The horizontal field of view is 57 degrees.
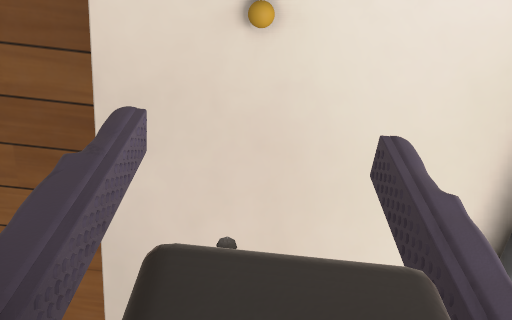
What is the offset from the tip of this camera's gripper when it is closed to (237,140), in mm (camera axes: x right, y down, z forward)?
(-18, -11, 242)

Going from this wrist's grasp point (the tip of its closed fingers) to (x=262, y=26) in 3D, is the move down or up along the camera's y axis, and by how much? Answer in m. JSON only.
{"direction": "up", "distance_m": 0.092}

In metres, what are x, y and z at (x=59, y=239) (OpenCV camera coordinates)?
(-0.041, 0.016, 0.098)

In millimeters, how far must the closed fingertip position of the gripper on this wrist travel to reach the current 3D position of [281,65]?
222

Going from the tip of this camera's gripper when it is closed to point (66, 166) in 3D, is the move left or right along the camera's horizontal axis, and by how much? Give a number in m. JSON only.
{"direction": "left", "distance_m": 0.051}

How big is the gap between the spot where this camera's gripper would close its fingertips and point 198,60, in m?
0.228

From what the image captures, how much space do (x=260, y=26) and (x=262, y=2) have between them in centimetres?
1.7

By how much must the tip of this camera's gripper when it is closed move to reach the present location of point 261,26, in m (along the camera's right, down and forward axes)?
(0.002, -0.092, 0.180)

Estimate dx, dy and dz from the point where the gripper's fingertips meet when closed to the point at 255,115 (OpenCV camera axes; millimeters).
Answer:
(-2, -32, 231)

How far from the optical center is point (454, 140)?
1.333 feet

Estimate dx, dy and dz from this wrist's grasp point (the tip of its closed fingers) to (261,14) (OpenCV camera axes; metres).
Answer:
(0.002, -0.099, 0.173)

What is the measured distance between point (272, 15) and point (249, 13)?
0.66 inches

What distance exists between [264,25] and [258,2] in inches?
0.66

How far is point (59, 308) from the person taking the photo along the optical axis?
0.097m

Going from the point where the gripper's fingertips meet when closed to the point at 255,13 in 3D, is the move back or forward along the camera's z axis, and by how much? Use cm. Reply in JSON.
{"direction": "forward", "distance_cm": 17.4}

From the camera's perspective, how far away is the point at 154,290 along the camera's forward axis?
0.044 m

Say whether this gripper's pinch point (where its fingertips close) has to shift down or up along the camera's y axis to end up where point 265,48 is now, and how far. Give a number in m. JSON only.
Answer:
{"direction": "up", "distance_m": 0.082}

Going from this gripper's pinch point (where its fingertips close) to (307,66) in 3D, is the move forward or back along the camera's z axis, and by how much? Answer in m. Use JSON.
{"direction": "forward", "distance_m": 0.210}

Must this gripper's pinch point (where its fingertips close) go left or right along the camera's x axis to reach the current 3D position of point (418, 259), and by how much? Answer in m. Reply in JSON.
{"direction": "right", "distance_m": 0.039}

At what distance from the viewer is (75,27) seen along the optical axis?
3.751ft
